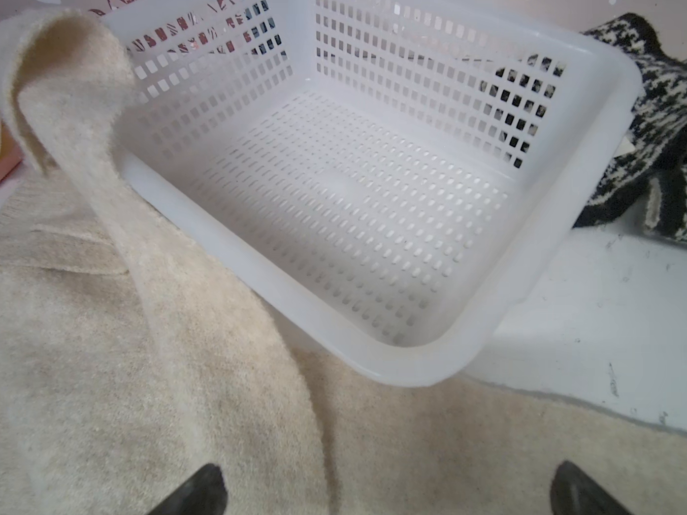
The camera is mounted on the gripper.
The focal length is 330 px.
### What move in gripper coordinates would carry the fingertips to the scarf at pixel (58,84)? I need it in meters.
In gripper coordinates, the offset from the fingertips to the scarf at pixel (58,84) is 0.196m left, 0.103m up and 0.167m forward.

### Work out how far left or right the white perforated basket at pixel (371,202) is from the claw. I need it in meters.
0.011m left.

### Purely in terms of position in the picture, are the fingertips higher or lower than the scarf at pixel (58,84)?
In the picture, the fingertips appear lower than the scarf at pixel (58,84).

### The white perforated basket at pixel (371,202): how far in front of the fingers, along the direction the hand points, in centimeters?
The white perforated basket at pixel (371,202) is 24.1cm ahead.

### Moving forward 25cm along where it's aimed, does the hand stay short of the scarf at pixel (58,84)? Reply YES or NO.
NO

